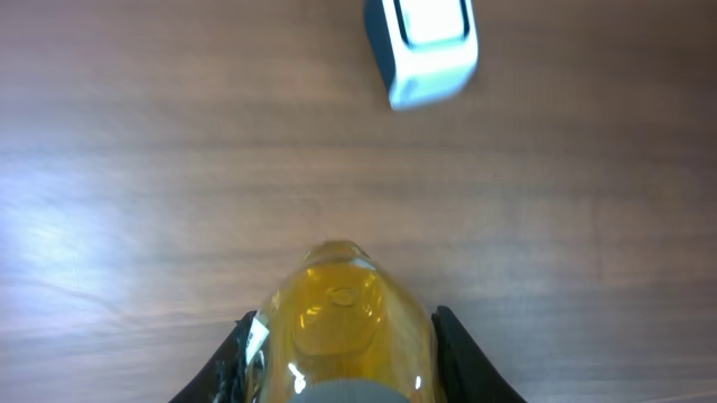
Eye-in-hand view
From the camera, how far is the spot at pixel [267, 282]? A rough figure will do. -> 33 centimeters
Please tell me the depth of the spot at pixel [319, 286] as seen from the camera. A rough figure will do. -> 8 centimeters
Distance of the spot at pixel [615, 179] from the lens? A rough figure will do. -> 43 centimeters
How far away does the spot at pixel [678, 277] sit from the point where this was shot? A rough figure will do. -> 42 centimeters
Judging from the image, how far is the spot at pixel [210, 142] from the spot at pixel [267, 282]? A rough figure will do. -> 14 centimeters
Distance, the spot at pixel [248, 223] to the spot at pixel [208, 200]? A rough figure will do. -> 4 centimeters
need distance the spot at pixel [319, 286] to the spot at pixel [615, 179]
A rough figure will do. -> 48 centimeters
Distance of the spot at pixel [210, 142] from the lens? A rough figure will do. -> 34 centimeters
